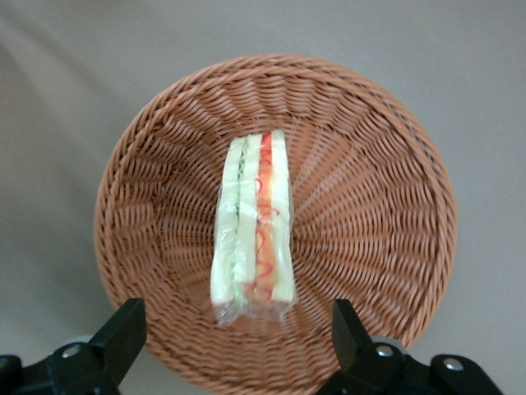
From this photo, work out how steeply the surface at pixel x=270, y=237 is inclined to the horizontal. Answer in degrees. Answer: 51°
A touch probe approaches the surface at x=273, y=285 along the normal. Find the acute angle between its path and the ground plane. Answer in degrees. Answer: 60°
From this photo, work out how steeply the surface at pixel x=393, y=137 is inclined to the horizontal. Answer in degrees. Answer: 63°
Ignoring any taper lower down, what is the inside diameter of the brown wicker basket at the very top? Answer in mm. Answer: 270 mm
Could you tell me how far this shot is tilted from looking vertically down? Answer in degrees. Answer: 11°
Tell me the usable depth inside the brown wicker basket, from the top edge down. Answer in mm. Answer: 44 mm
